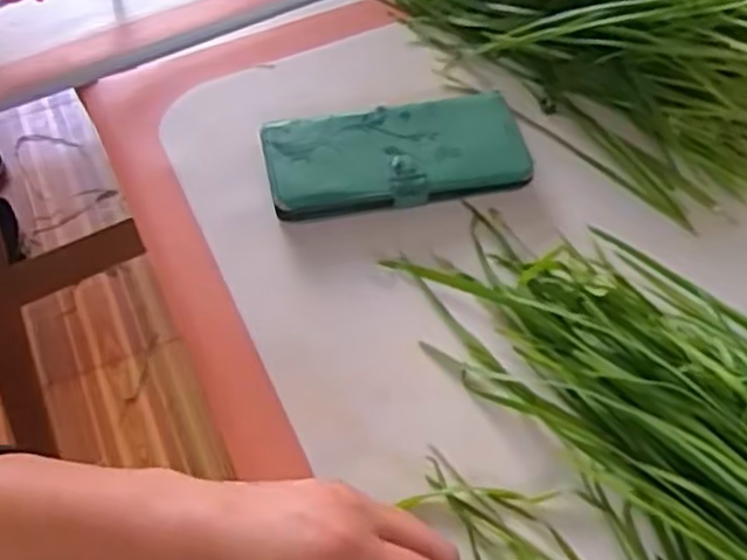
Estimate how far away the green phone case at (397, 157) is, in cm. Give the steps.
Endpoints: (267, 175), (523, 139)
Real span ≈ 16.4 cm
Span in pixels = √((523 - 267)² + (175 - 139)²) = 259 px
Focal length ≈ 830 px
Distance = focal length × real span / span in pixels = 830 × 16.4 / 259 = 52.6 cm
